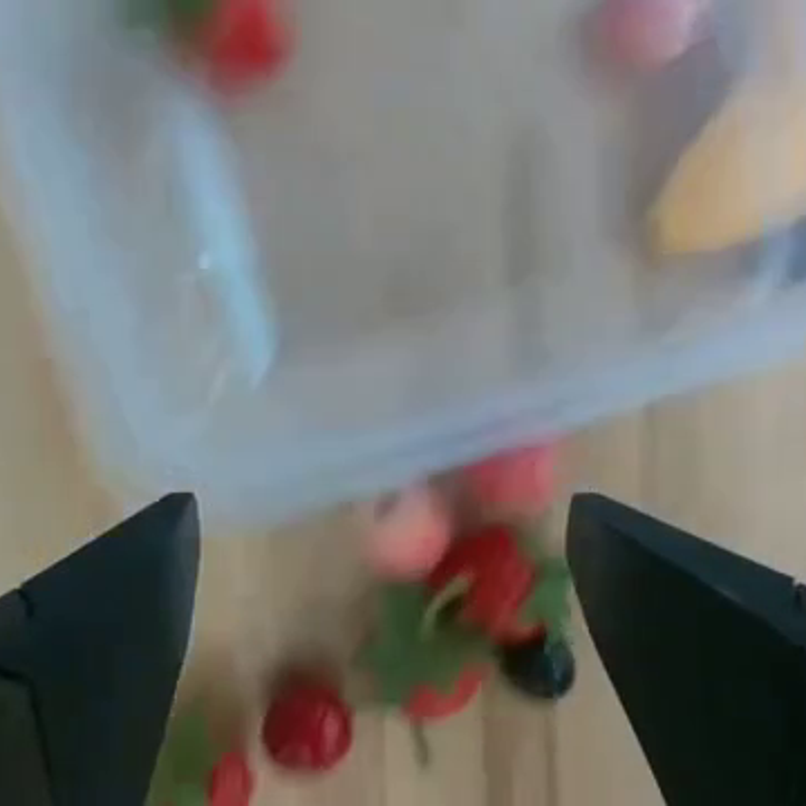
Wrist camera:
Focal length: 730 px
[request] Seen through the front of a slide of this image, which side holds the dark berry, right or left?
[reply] Right
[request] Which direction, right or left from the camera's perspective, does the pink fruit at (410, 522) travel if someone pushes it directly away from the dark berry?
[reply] Left
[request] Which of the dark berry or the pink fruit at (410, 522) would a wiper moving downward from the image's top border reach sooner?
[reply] The pink fruit
